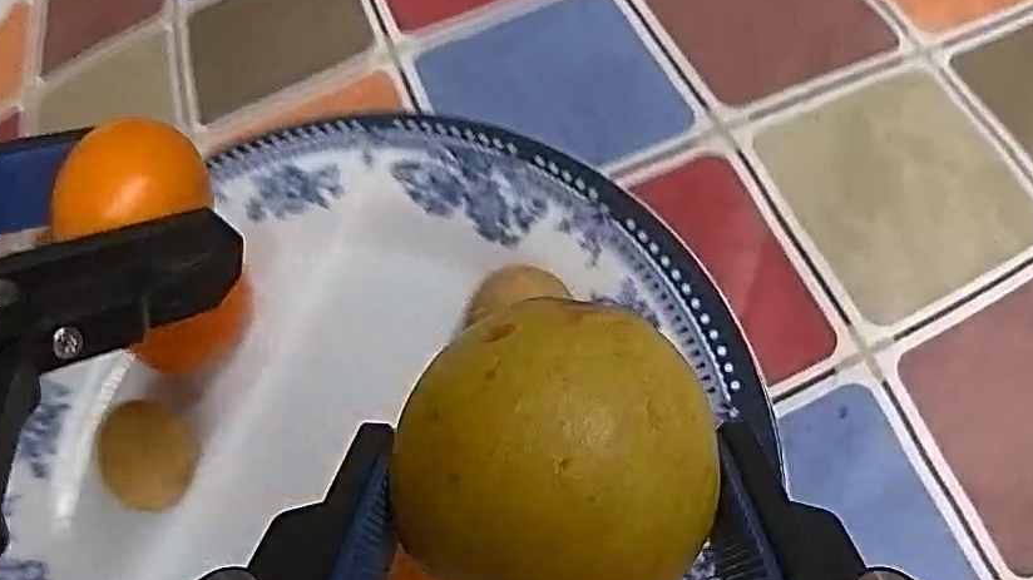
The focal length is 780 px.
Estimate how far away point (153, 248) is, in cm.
11.3
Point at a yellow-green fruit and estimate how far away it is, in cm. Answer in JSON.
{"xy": [559, 465], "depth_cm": 9.4}
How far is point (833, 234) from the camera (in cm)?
19.6
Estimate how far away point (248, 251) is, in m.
0.207
